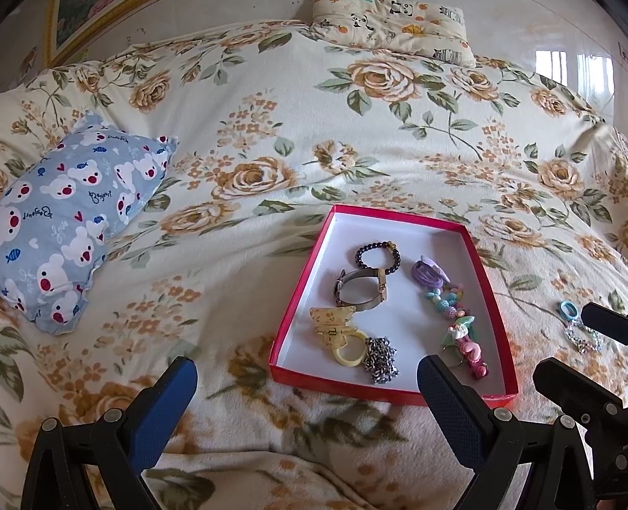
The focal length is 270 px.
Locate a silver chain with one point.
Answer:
[380, 359]

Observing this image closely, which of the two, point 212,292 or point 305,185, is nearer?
point 212,292

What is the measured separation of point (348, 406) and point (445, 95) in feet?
2.300

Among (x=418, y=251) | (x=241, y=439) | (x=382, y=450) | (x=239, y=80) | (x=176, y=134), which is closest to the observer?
(x=382, y=450)

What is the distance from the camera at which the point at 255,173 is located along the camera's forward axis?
57.4 centimetres

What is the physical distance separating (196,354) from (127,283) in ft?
0.700

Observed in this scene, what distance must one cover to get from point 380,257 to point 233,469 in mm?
297

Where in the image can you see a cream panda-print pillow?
[394, 22]

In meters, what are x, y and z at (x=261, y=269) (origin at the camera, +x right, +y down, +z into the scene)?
(-0.068, 0.018, 0.343)

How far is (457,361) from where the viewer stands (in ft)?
0.688

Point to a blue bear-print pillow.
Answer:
(58, 226)

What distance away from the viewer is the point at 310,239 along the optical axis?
0.385 metres

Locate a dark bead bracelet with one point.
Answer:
[378, 256]

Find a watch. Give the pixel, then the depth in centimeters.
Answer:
[359,290], 29.9 centimeters

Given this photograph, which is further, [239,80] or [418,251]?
[239,80]

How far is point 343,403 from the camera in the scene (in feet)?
0.651

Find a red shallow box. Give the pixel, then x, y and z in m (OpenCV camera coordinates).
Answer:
(302, 283), at (-0.012, 0.029, 0.278)

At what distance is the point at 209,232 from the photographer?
17.59 inches

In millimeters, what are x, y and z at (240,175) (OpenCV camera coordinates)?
(-165, -181, 573)

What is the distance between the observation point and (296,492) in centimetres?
14.4

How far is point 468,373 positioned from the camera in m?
0.200

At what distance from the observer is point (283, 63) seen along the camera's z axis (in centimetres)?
51.5

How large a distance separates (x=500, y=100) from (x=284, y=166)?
0.624 metres
